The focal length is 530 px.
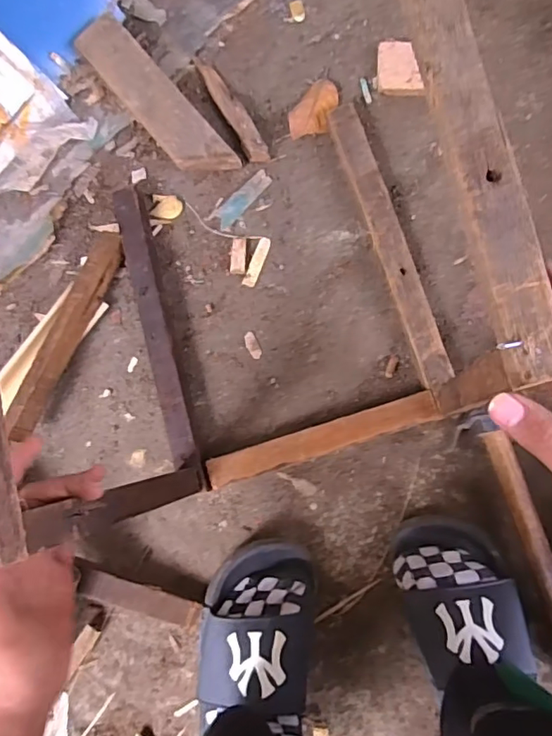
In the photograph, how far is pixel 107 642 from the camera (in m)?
0.557

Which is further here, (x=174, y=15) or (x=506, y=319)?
(x=174, y=15)

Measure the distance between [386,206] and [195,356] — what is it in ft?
0.870

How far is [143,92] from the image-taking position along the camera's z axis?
59.1 centimetres

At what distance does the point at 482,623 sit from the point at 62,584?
362mm

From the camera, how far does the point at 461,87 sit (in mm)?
310

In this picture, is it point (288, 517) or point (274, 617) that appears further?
point (288, 517)

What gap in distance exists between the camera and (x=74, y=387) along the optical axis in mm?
600

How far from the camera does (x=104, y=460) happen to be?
0.585 metres

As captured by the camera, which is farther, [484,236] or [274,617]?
[274,617]

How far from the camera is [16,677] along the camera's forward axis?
29.5 centimetres

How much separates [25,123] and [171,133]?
18.5 cm

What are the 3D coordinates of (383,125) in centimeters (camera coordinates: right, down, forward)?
(12.3, -27.9, 60.5)

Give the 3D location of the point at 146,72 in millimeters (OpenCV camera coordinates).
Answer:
(-145, -332, 591)

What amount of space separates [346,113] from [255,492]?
1.398ft

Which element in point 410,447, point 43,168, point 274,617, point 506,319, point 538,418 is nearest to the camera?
point 538,418

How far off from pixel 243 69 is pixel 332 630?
64.0cm

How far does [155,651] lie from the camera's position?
557 mm

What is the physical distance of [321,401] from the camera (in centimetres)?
57.0

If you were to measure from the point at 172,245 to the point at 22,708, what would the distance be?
18.01 inches

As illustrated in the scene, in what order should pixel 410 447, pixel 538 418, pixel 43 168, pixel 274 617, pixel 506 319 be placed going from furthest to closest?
pixel 43 168
pixel 410 447
pixel 274 617
pixel 506 319
pixel 538 418

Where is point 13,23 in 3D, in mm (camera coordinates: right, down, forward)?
(-299, -393, 600)

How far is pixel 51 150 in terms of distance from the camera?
633mm
